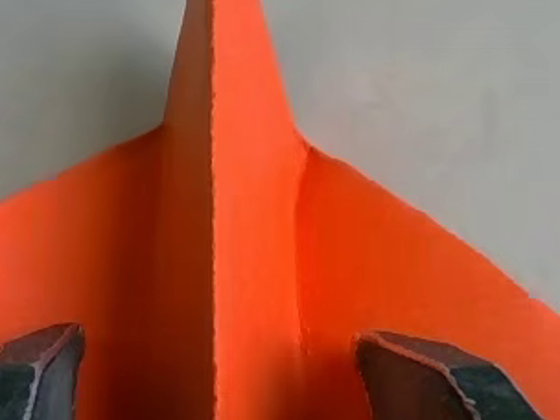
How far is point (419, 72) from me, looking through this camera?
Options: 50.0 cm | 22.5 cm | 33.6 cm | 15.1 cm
15.1 cm
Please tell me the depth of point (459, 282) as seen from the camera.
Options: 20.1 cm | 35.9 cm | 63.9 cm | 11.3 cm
11.3 cm
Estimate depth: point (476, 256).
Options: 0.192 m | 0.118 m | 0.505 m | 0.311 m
0.118 m
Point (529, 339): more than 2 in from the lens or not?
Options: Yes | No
Yes
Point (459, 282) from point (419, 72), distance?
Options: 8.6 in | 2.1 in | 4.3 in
2.1 in
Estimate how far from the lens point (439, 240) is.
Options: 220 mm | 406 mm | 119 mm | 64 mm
119 mm
